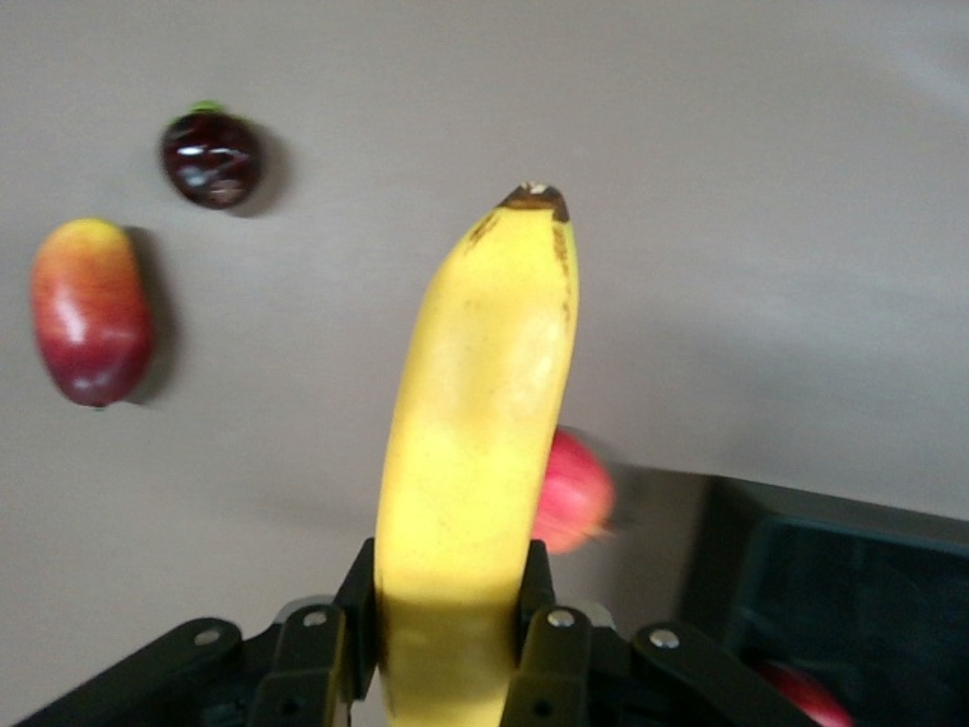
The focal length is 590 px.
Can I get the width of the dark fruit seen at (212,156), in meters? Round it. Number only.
0.06
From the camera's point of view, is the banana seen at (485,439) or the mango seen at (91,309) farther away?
mango
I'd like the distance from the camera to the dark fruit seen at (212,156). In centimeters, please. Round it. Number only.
35
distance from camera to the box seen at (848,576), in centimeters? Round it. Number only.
43
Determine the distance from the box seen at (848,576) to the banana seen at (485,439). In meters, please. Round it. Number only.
0.43
